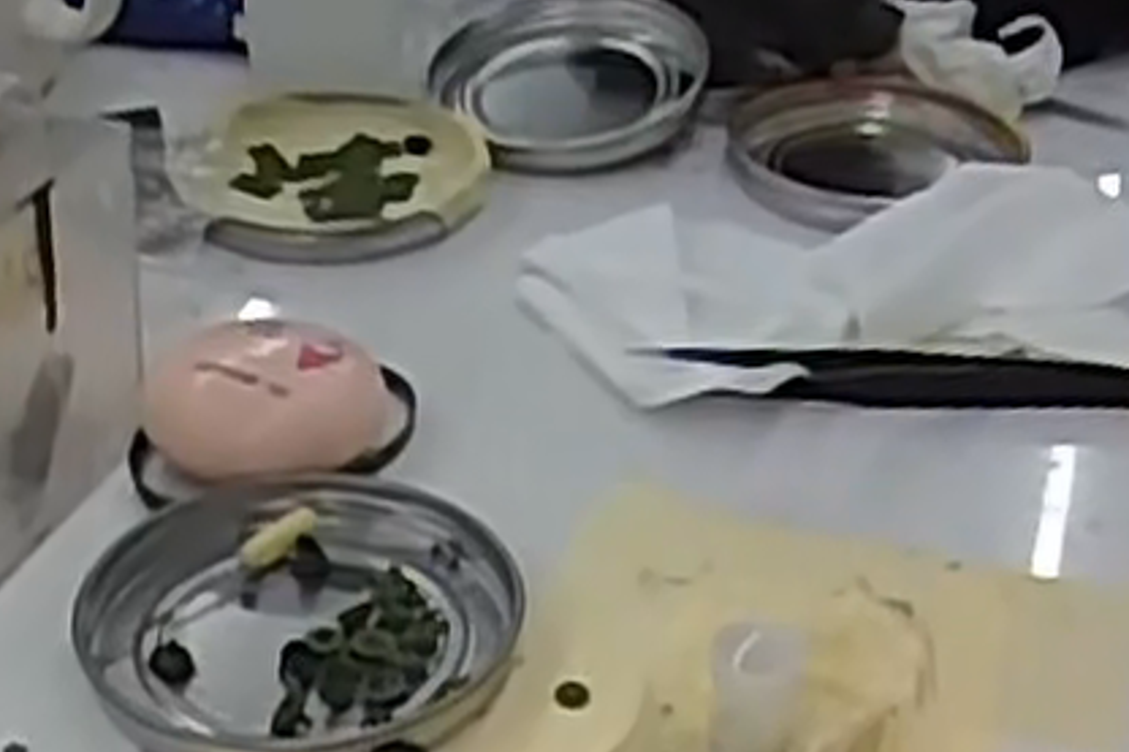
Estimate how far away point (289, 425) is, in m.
0.412
